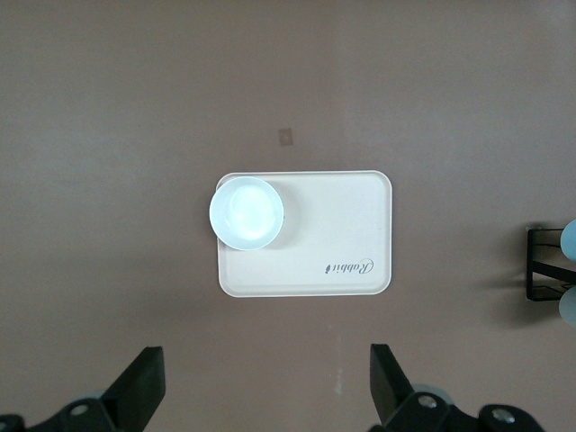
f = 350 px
Q1. How wide must the gripper open to fit around the bowl seen at x=246, y=212?
[1] 3 inches
[2] 5 inches
A1. 2

Q2. Work out how far the tray seen at x=342, y=234 is from the camera's viewpoint.
[1] 24 inches
[2] 12 inches
A2. 1

Q3. Give me the depth of the bowl seen at x=246, y=212.
[1] 15 inches
[2] 36 inches
[3] 55 inches
[4] 24 inches
A3. 4

